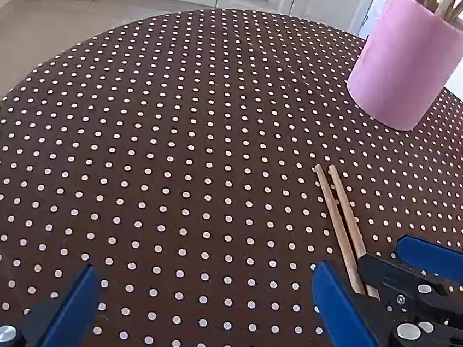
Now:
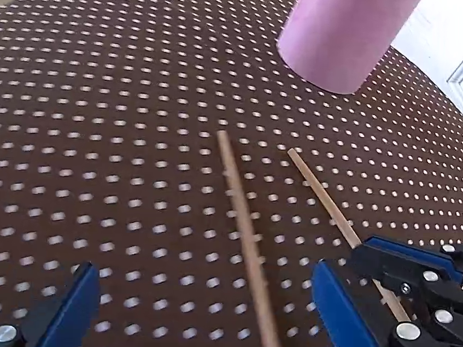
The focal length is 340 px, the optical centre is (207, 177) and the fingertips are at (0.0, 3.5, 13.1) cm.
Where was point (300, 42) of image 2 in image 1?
[369, 87]
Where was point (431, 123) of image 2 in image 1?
out of view
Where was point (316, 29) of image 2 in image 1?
[384, 75]
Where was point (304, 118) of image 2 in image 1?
[374, 152]
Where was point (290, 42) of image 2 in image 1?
[360, 86]
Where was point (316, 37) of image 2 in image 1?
[384, 84]
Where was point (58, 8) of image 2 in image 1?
[136, 46]
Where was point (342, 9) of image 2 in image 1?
[405, 59]
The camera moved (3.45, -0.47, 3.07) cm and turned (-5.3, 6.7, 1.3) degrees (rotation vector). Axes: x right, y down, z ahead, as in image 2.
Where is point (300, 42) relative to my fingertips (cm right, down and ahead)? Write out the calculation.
Match in image 1: (369, 87)
Lens distortion: too large to triangulate
Depth ≈ 21.8 cm
Right of the camera ≈ 6.5 cm
Down from the camera ≈ -9.4 cm
From the fingertips = (right, down, depth) − fingertips = (6.5, -9.4, 21.8) − (0.0, 3.5, 13.1) = (6.5, -12.9, 8.7) cm
Between the fingers? no
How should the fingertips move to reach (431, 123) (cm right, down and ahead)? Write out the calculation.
Match in image 1: out of view, so can't triangulate
Depth ≈ 26.2 cm
Right of the camera ≈ 20.7 cm
Down from the camera ≈ -5.0 cm
From the fingertips = (right, down, depth) − fingertips = (20.7, -5.0, 26.2) − (0.0, 3.5, 13.1) = (20.7, -8.5, 13.1) cm
Between the fingers? no
